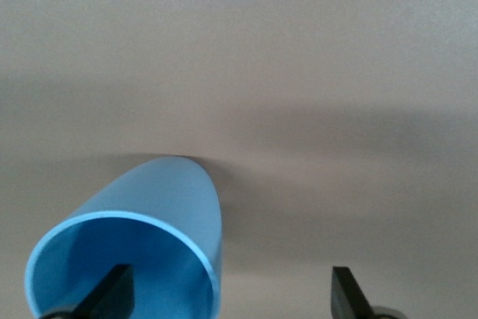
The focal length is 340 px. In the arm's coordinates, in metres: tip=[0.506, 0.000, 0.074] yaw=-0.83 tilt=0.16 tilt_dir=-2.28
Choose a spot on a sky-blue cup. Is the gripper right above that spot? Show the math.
Sky-blue cup: pixel (153, 220)
Spot straight below the gripper: (239, 205)
Gap right in the image ≈ -0.029 m
Gap up in the image ≈ 0.043 m, after correcting for the viewing angle (in raw pixels, the point is below the landing spot)
Image right, in the arm's axes = (cos(yaw), sin(yaw)) = (cos(-0.83), sin(-0.83)) = (0.675, -0.738)
Image up, in the arm's axes = (-sin(yaw), cos(yaw)) = (0.738, 0.675)
Move = gap right × image right + gap up × image up = -0.029 × (0.675, -0.738) + 0.043 × (0.738, 0.675) = (0.012, 0.050) m
Target = tip + move = (0.506, 0.000) + (0.012, 0.050) = (0.518, 0.050) m
Distance to move = √(0.012² + 0.050²) = 0.051 m
Lined up (within 0.02 m)? 0.051 ≥ 0.02, so no
